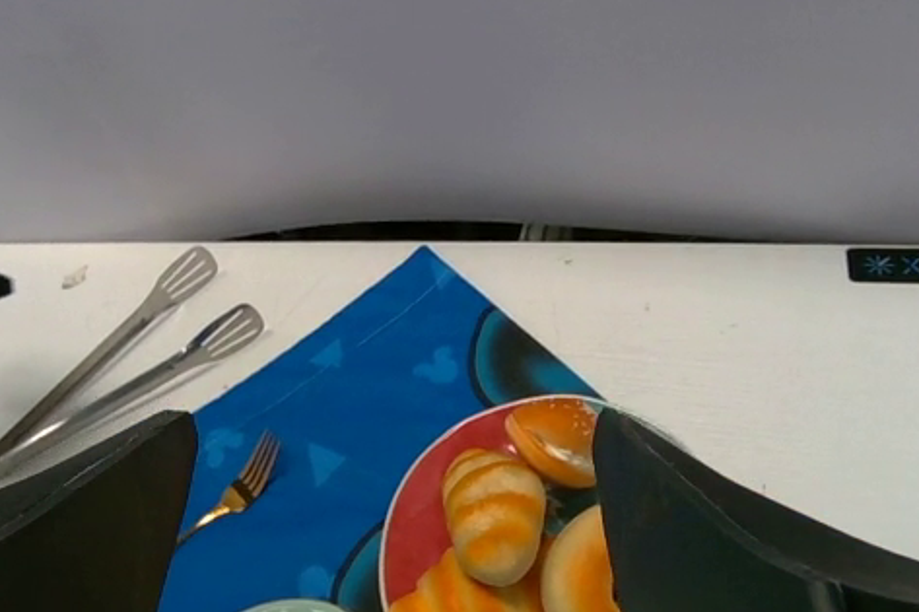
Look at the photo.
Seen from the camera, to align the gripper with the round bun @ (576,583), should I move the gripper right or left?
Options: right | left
right
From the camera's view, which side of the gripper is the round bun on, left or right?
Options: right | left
right
